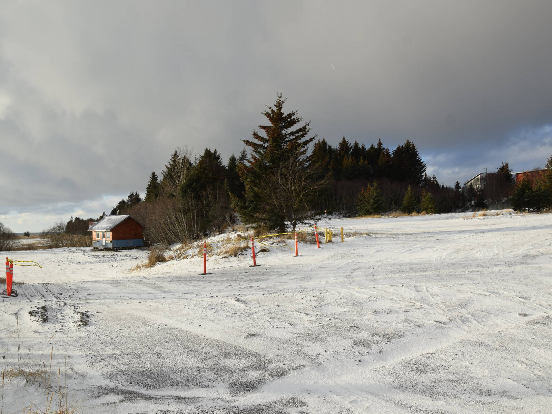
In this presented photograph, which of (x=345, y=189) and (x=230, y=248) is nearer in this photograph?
(x=230, y=248)

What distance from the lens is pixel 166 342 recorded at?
16.5 ft

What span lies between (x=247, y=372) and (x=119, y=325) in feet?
11.2

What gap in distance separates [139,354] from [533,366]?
5.31 meters

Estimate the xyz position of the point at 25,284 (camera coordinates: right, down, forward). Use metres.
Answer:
(-9.73, 2.99, 12.05)

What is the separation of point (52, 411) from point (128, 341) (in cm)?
231

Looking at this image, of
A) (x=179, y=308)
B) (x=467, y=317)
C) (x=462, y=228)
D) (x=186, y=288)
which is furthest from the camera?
(x=462, y=228)

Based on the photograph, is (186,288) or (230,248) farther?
(230,248)

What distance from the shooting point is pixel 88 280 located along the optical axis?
17365 mm

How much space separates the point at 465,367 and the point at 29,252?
182ft

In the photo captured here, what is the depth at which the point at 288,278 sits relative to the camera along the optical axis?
10.1 metres

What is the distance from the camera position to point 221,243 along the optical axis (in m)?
20.1

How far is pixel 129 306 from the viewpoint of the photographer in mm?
7658

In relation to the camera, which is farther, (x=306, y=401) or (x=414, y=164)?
(x=414, y=164)

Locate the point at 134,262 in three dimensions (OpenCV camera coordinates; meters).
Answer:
(-12.17, 4.79, 26.58)

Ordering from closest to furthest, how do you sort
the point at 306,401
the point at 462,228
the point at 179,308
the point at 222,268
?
1. the point at 306,401
2. the point at 179,308
3. the point at 222,268
4. the point at 462,228

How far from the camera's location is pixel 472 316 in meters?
5.62

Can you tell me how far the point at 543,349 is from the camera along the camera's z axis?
4176mm

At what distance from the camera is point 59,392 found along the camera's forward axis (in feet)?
10.4

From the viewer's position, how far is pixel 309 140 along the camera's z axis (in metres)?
19.3

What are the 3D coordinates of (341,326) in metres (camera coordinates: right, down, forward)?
(1.17, 2.12, 5.44)

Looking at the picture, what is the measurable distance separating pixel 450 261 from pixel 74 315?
11.7 meters

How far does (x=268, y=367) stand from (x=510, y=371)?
9.65ft
